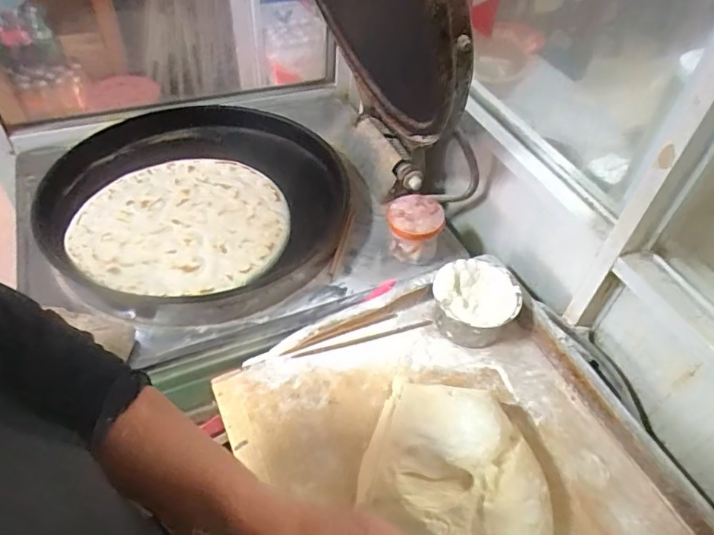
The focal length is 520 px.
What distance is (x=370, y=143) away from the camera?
3.589 feet

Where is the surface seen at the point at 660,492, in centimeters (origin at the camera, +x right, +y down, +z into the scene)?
(38.8, 28.9, 66.6)

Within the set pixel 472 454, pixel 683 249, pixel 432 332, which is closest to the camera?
pixel 472 454

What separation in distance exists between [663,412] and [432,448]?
34.4 cm

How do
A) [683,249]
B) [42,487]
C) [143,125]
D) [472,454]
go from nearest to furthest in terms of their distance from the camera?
[42,487]
[472,454]
[683,249]
[143,125]

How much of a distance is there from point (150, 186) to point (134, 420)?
723 mm

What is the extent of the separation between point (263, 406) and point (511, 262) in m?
0.51

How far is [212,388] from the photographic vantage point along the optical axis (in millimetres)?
754

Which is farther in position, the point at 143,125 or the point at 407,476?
the point at 143,125

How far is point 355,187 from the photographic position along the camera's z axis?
109.0 centimetres

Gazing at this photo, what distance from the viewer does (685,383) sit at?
0.66 metres

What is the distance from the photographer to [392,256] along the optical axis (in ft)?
3.12

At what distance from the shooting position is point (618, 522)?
2.149 feet

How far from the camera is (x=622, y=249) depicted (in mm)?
651

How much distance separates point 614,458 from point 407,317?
0.35m

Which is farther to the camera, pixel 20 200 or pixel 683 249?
pixel 20 200

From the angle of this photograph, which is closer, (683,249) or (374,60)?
(683,249)

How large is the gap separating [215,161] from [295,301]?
0.37 m

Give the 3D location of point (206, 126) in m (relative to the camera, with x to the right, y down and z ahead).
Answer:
(-0.341, -0.319, 1.175)

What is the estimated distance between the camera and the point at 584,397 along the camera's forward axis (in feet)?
2.46

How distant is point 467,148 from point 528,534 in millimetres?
595

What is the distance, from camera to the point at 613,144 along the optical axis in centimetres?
112.9

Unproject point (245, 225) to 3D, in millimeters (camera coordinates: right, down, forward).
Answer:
(-202, -76, 941)
